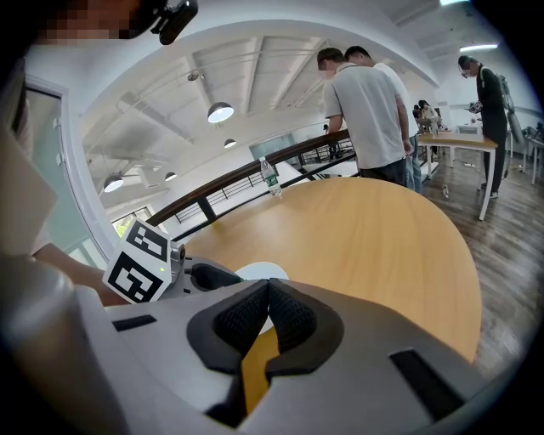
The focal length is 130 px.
<question>Could you estimate how far the surface at (252,189) is from the camera (feet)? Just the number.</question>
<answer>17.2</answer>
<question>What's the distance between the surface at (171,176) and the surface at (333,183) (feet)? Just the number.</question>
<answer>18.7</answer>
<question>Where along the depth axis is the surface at (279,260), counting from the camera (feet)? Just the number.</question>
<answer>0.9</answer>
<question>Which one is deeper in the image, the surface at (331,273) or the surface at (291,141)?</question>
<answer>surface at (291,141)</answer>
<question>Can you estimate how far the surface at (331,273) is from the surface at (291,141) (feet)? Just the number.</question>
<answer>21.1</answer>
<question>Please determine whether the surface at (333,183) is closer to the camera than the surface at (171,176).</question>
<answer>Yes</answer>
<question>Compute the depth of the surface at (278,99) in camera coordinates. [feet] Just the number.</question>
<answer>13.8</answer>
